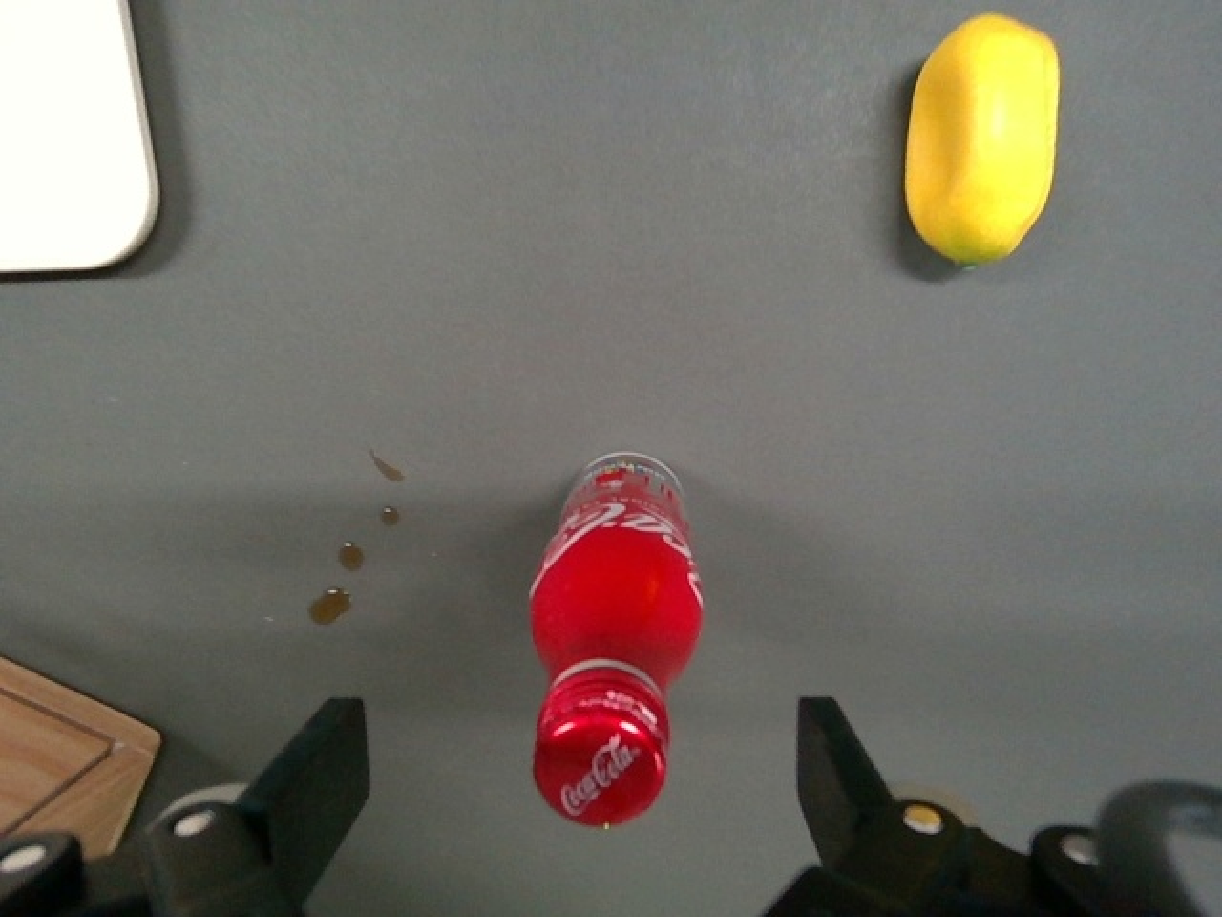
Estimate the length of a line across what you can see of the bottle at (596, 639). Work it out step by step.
Real span ≈ 4.4 cm
Opposite edges: (535, 639), (697, 639)
Apparent span = 697 - 535 = 162 px
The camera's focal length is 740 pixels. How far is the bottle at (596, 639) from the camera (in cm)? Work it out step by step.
Distance = focal length · real span / apparent span = 740 · 4.4 / 162 = 20.1 cm
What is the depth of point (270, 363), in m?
0.32
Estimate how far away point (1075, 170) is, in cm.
29.1
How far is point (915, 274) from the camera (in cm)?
30.1
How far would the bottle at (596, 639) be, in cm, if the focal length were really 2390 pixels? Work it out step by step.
Distance = focal length · real span / apparent span = 2390 · 4.4 / 162 = 64.9 cm
